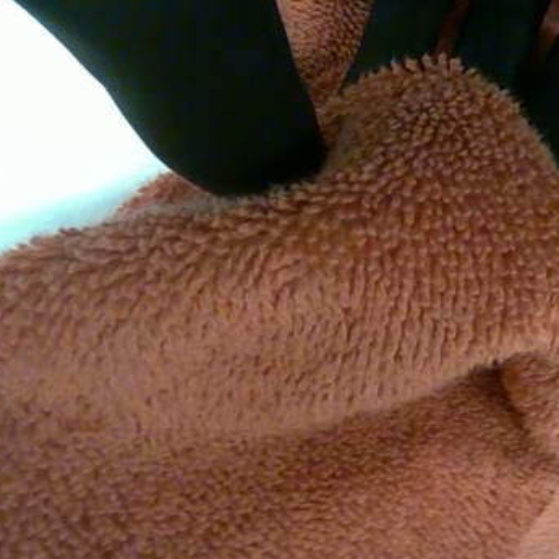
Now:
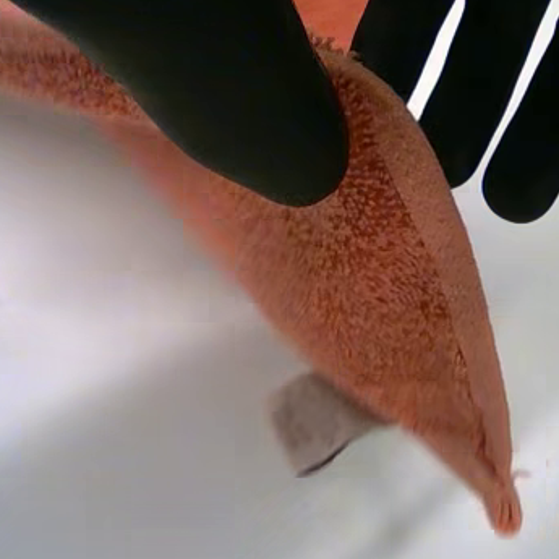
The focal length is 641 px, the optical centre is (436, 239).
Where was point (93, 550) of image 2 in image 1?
out of view
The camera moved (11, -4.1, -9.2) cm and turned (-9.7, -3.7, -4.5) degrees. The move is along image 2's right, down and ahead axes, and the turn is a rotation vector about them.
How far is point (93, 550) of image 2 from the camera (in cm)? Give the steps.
Same point in image 1: out of view, so can't triangulate
Depth by eye ≈ 22.5 cm
